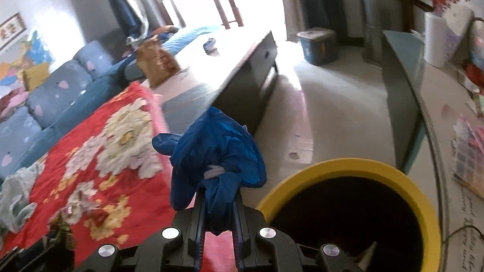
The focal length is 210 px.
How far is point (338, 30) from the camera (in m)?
1.377
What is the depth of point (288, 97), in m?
1.275
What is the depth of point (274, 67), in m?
1.402
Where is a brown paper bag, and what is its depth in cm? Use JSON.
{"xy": [157, 63], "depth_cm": 99.8}
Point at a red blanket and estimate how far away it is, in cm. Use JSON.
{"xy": [108, 159], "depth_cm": 38.0}
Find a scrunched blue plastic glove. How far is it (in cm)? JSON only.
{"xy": [215, 143], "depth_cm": 11.6}
